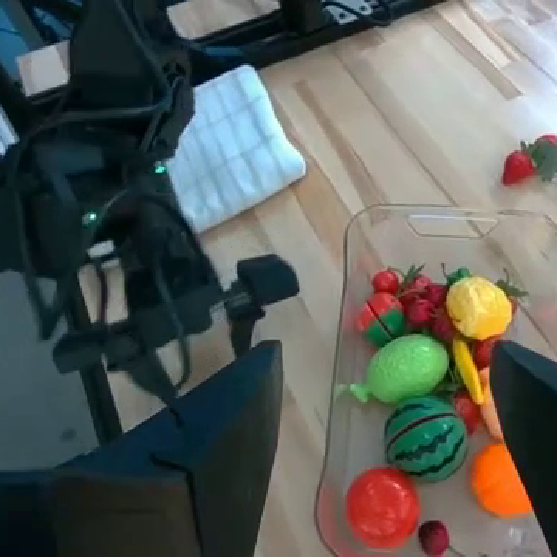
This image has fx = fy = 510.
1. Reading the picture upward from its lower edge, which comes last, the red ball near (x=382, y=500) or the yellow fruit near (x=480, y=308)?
the yellow fruit
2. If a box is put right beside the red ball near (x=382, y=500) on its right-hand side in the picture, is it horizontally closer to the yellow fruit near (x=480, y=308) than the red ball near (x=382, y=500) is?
yes
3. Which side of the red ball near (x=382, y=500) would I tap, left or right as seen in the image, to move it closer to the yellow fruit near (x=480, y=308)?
left
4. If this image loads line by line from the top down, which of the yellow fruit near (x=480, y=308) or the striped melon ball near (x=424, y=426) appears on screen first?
the yellow fruit
